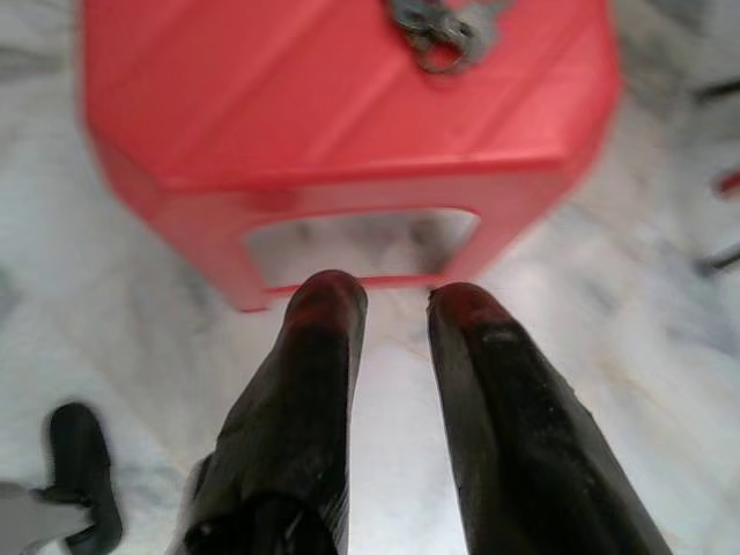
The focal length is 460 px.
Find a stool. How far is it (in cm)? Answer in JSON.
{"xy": [243, 116], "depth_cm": 21.1}
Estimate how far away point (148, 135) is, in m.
0.210
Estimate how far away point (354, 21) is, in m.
0.215
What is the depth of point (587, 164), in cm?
23.6
